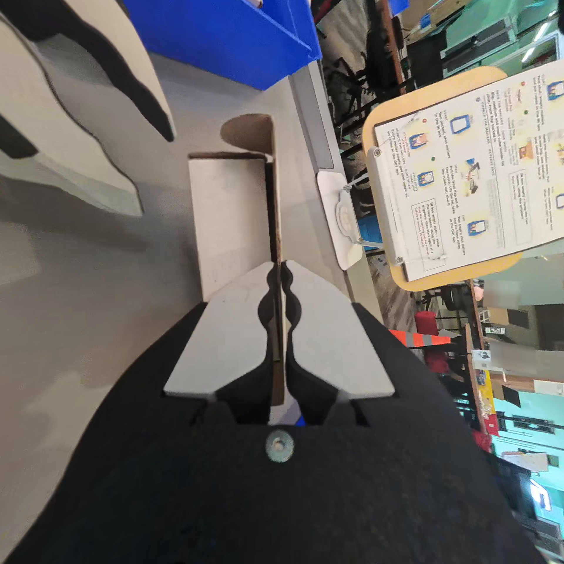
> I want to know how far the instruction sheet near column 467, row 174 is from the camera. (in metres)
The instruction sheet near column 467, row 174 sits about 0.408 m away.
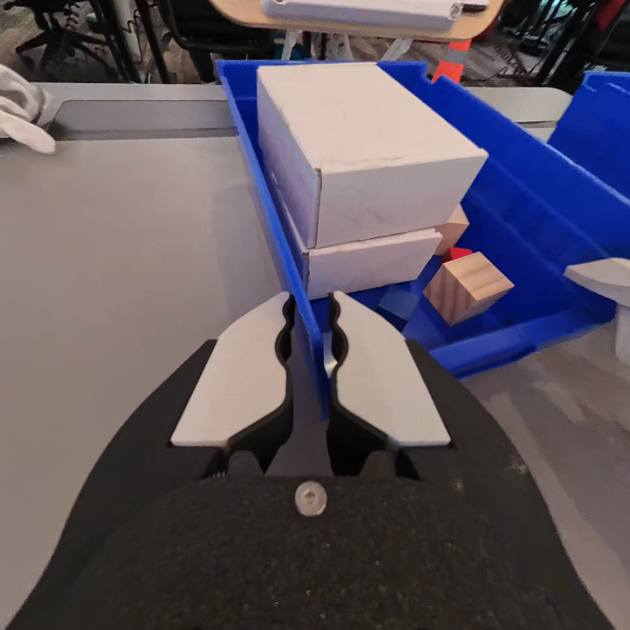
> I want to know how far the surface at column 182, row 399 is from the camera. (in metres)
The surface at column 182, row 399 sits about 0.072 m away.
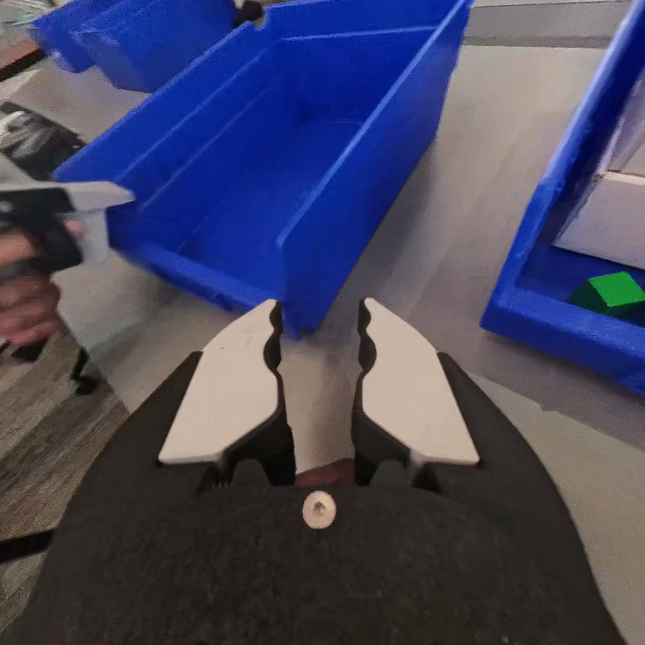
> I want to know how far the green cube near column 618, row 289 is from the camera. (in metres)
The green cube near column 618, row 289 sits about 0.153 m away.
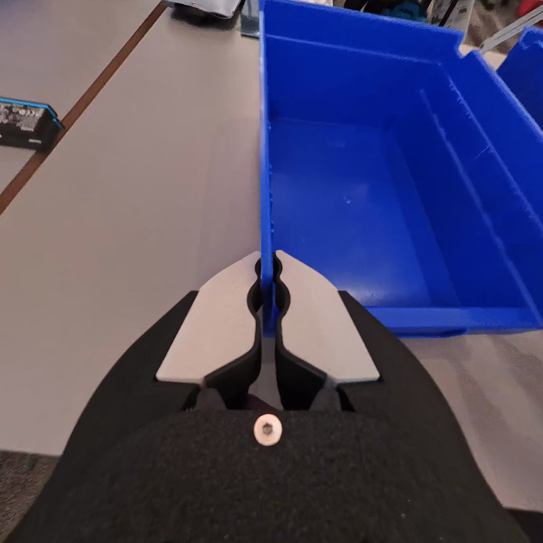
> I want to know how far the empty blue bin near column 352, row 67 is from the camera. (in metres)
The empty blue bin near column 352, row 67 sits about 0.255 m away.
